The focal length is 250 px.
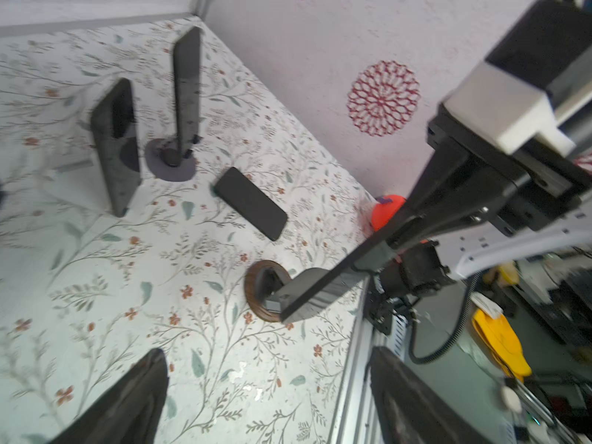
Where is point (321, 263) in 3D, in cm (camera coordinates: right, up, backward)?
(4.6, -7.7, -50.6)

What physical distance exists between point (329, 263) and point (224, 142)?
0.31m

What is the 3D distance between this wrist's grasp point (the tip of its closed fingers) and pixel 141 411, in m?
0.04

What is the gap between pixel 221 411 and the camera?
29.1cm

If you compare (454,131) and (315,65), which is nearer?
(454,131)

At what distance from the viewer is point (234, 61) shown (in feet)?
2.12

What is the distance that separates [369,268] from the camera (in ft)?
0.71

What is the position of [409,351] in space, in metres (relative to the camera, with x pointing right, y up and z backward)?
(0.229, -0.249, -0.539)

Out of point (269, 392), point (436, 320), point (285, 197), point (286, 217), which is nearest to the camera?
point (269, 392)

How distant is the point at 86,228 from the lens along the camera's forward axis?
283 mm

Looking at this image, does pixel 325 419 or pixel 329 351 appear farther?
pixel 329 351

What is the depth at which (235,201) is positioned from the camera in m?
0.43

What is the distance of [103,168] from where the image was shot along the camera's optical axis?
0.746 feet

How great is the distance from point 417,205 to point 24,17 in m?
0.63

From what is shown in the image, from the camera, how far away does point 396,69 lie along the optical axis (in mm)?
620

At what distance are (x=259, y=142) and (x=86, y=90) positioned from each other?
1.041 feet

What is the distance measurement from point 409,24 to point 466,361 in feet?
2.46

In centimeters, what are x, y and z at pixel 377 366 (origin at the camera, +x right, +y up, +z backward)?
(3.0, -5.1, -9.8)

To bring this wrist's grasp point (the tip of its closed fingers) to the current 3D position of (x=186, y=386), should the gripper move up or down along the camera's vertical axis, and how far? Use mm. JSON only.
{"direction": "down", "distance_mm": 130}

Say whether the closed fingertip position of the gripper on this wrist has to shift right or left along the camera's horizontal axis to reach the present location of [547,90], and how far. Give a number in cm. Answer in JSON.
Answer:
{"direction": "right", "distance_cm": 10.6}

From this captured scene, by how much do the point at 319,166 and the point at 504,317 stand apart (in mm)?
766

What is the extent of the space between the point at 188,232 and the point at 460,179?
0.33m

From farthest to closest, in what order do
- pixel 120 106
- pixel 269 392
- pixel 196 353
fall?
pixel 269 392 → pixel 196 353 → pixel 120 106

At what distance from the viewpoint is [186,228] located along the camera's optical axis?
364 mm

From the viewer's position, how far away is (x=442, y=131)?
0.19 m

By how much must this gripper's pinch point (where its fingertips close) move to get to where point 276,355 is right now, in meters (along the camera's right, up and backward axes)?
(-0.021, -0.132, -0.269)
